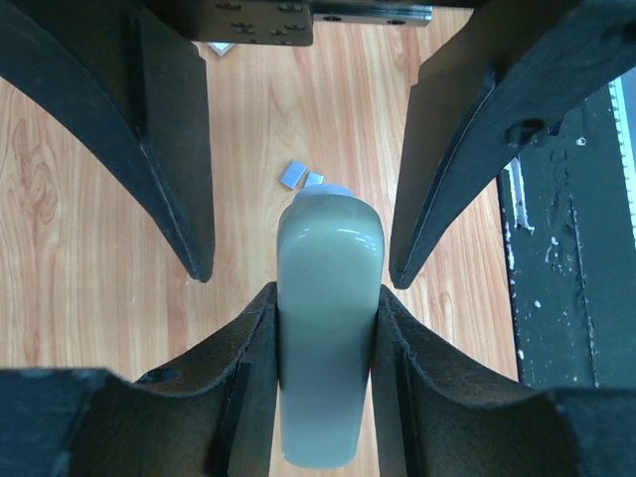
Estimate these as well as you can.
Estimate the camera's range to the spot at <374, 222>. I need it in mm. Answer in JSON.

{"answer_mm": 109}

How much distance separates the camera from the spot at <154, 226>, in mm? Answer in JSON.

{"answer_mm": 331}

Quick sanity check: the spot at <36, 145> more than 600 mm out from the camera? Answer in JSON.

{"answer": false}

